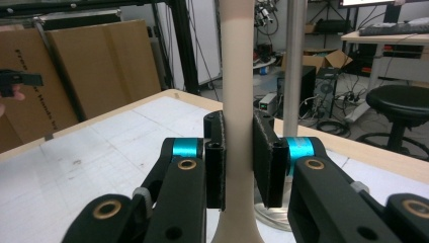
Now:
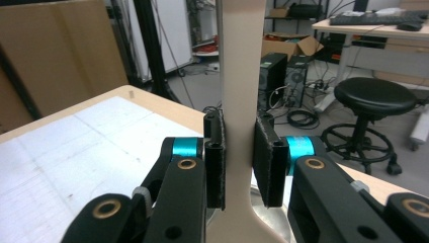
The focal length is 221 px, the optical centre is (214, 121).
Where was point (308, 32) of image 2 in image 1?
[335, 47]
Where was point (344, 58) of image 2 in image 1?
[375, 69]
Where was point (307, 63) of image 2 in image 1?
[336, 74]
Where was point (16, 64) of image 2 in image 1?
[72, 77]
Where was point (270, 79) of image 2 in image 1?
[299, 90]
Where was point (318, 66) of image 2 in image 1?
[348, 79]
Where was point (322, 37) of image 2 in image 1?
[351, 51]
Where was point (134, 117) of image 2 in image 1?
[183, 112]
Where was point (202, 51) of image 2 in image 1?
hidden
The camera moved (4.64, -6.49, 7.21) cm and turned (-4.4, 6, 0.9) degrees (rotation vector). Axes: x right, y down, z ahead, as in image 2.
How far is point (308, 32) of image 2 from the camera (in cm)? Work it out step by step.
In image 1: (335, 47)
Lens distortion: small
Without the rotation = (335, 47) rotated by (4.4, -6, -0.9) degrees = (308, 30)
Shift in y = 30 − 32 = -2 px, too small to triangulate
Estimated depth ≈ 288.6 cm
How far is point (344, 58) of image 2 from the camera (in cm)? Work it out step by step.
In image 1: (375, 69)
Lens distortion: small
Without the rotation = (375, 69) rotated by (4.4, -6, -0.9) degrees = (344, 53)
Shift in y = 53 − 58 = -5 px, too small to triangulate
Estimated depth ≈ 164.1 cm
